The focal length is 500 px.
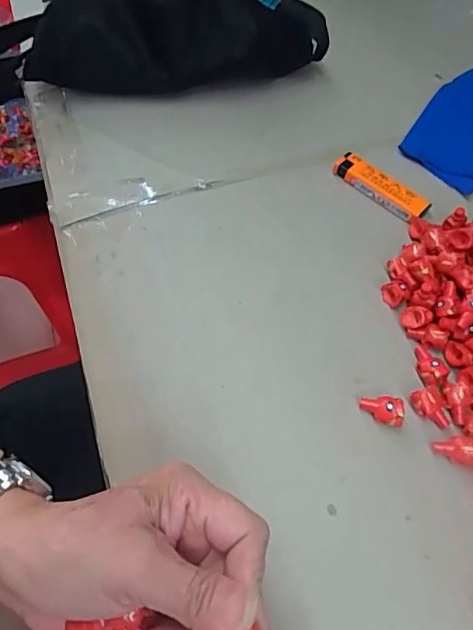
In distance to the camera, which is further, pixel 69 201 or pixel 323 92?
pixel 323 92

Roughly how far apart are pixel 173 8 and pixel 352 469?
1.253 feet

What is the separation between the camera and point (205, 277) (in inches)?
14.32

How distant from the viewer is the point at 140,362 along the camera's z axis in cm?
33.7

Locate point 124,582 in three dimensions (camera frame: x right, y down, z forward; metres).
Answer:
(-0.044, 0.104, 0.202)

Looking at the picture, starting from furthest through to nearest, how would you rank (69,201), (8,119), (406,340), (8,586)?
(8,119) > (69,201) > (406,340) > (8,586)

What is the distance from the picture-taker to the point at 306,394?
323mm

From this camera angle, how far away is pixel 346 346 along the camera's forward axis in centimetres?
34.3

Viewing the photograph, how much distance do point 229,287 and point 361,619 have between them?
207 mm

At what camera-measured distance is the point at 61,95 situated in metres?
0.459

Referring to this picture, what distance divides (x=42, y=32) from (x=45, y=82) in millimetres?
43

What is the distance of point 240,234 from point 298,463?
17.1cm

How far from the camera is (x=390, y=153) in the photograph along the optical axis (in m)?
0.435

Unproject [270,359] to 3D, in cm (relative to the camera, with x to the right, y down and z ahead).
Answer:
(2.2, 2.8, 33.5)

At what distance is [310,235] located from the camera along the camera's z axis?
38.3 cm

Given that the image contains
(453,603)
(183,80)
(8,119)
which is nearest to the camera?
(453,603)

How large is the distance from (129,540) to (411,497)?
6.74 inches

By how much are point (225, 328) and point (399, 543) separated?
16.0 cm

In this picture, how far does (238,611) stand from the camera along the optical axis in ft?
0.672

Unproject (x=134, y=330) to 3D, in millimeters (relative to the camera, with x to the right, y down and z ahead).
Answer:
(-73, 10, 347)

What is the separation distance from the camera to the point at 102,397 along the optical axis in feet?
1.070

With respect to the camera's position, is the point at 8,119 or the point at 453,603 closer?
the point at 453,603

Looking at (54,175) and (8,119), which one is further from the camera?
(8,119)
